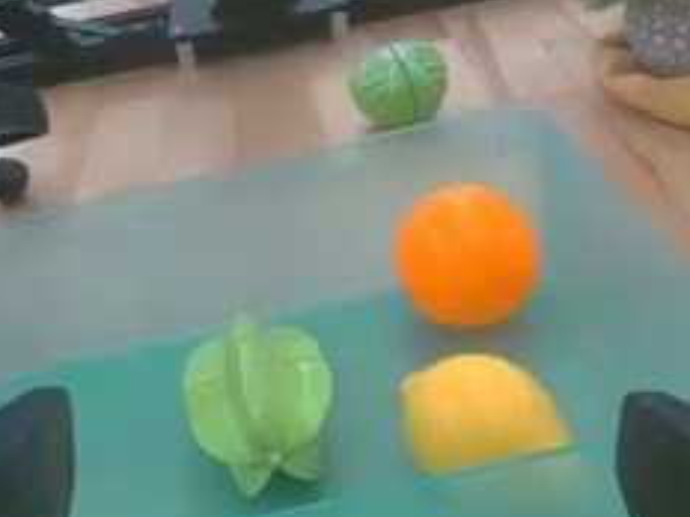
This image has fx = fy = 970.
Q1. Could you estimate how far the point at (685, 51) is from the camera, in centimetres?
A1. 47.5 centimetres

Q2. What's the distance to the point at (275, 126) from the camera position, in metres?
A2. 0.561 metres

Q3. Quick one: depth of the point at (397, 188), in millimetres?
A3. 390 millimetres

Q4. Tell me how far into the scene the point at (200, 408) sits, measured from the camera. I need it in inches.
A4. 12.5 inches

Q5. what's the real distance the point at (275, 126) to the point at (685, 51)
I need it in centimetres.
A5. 22.1 centimetres

